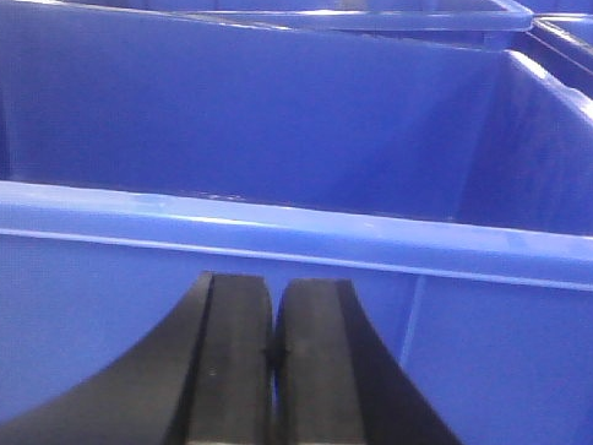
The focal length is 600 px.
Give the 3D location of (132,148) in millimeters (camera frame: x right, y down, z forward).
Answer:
(-153, -69, 555)

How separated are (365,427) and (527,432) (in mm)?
246

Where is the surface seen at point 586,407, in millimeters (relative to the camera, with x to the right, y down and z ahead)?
(127, 81, 285)

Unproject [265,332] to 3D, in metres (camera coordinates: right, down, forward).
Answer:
(-0.005, 0.017, 0.097)

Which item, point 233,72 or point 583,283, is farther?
point 233,72

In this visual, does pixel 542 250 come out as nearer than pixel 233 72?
Yes

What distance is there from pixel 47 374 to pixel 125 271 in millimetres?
71

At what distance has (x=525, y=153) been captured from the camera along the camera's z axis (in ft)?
1.477

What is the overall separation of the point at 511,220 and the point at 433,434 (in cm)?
41.2

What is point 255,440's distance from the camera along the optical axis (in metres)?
0.075

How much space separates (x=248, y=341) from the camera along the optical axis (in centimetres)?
9.4

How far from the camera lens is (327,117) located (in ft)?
1.777

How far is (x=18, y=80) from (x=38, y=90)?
19 mm

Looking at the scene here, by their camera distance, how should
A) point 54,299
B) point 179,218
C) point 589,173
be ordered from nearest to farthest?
1. point 179,218
2. point 54,299
3. point 589,173

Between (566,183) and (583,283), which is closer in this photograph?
(583,283)

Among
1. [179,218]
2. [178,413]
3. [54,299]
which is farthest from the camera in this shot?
[54,299]

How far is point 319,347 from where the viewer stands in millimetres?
91

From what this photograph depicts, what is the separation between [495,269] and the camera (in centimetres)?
23.4

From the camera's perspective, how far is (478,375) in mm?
273

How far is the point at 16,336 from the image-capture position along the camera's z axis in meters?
0.261

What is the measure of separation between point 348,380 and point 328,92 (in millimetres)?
469

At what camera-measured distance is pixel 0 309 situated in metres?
0.253
